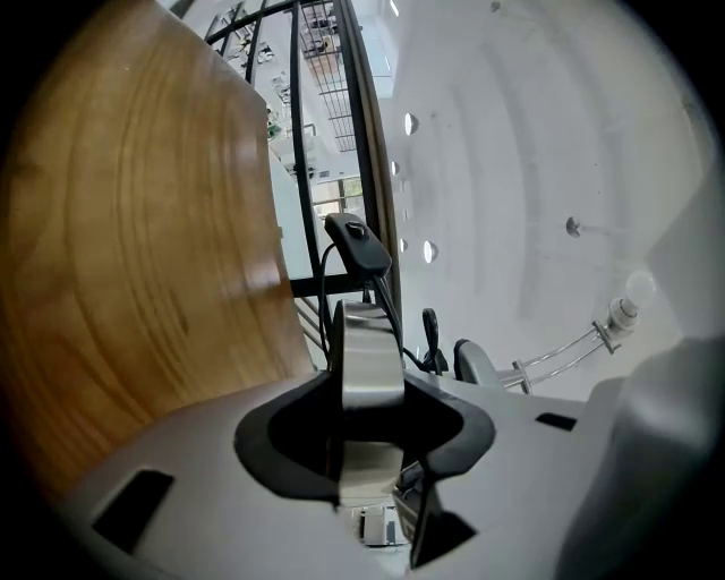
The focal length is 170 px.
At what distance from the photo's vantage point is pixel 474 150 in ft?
8.42

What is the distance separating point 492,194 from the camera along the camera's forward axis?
2.55 metres

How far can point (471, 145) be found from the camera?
2.57m
